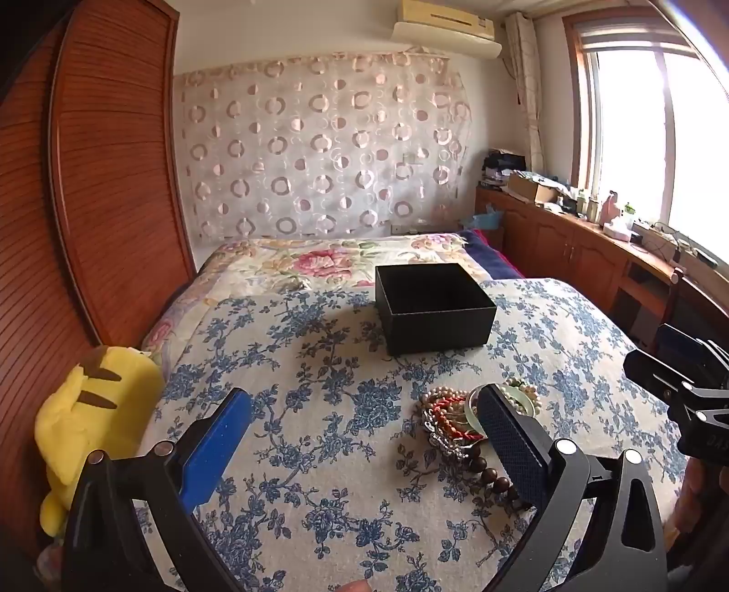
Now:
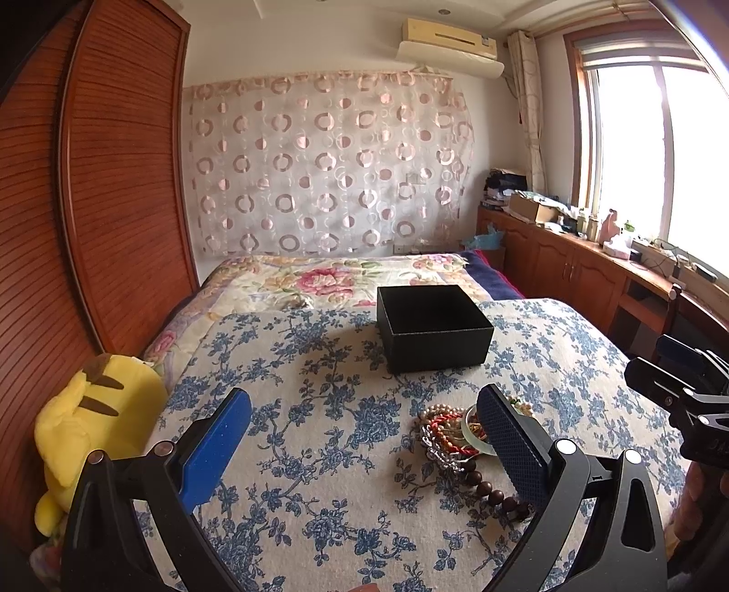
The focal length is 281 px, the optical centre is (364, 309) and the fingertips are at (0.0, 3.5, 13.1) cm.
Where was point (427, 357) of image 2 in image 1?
[428, 338]
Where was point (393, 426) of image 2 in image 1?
[394, 410]
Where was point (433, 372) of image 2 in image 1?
[434, 353]
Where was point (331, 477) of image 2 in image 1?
[330, 465]
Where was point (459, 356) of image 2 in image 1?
[461, 336]
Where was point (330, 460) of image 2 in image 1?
[329, 447]
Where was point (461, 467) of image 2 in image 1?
[465, 454]
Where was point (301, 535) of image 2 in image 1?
[301, 527]
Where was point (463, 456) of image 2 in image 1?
[467, 442]
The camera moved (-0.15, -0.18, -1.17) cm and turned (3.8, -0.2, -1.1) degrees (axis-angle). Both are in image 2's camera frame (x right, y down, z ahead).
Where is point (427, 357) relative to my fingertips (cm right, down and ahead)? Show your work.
In image 1: (428, 338)
Lens distortion: small
Corrected for the turn = (428, 338) rotated by (-3.8, 0.2, 1.1) degrees = (429, 358)
Parallax in x = 429 - 427 = 2 px, too small to triangulate
Depth: about 31.7 cm
Right of the camera: about 7.4 cm
Down from the camera: about 5.5 cm
Offset = (right, down, depth) - fingertips = (7.4, 5.5, 31.7) - (0.0, 3.5, 13.1) = (7.4, 2.0, 18.6) cm
Between the fingers? no
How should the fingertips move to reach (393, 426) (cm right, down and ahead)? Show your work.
In image 1: (394, 410)
Lens distortion: small
Corrected for the turn = (394, 410) rotated by (-3.8, 0.2, 1.1) degrees = (394, 432)
Parallax in y = 432 - 426 = 6 px, too small to triangulate
Depth: about 26.0 cm
Right of the camera: about 2.9 cm
Down from the camera: about 11.5 cm
Offset = (right, down, depth) - fingertips = (2.9, 11.5, 26.0) - (0.0, 3.5, 13.1) = (2.9, 8.0, 12.9) cm
Between the fingers? no
